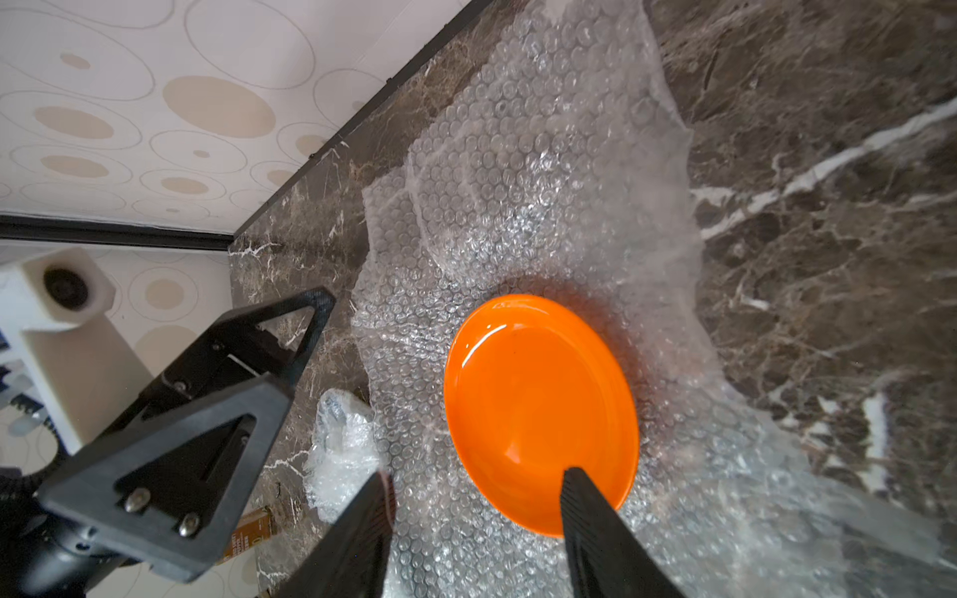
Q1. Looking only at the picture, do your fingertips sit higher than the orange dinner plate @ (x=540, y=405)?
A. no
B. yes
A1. A. no

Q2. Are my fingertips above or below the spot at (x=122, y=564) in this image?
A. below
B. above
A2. B. above

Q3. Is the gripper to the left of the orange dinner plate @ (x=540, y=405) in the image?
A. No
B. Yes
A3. B. Yes

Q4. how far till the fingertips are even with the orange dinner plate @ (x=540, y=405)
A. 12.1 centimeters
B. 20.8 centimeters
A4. A. 12.1 centimeters

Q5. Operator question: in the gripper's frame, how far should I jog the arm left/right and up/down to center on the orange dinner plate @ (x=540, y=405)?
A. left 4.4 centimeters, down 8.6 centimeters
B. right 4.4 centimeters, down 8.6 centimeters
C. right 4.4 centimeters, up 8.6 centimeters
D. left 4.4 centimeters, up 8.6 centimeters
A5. B. right 4.4 centimeters, down 8.6 centimeters

